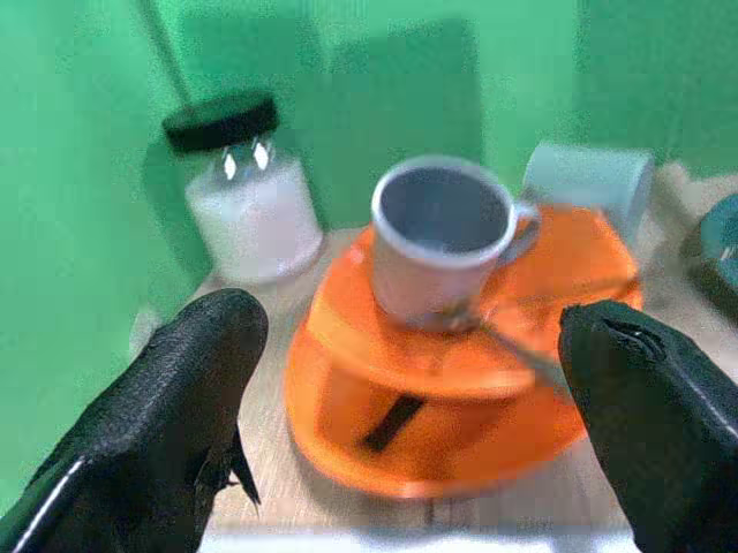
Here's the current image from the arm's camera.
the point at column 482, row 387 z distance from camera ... 207 mm
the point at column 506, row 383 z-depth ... 205 mm
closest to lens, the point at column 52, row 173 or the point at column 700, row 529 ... The point at column 700, row 529
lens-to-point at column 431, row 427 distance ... 258 mm
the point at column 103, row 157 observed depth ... 354 mm
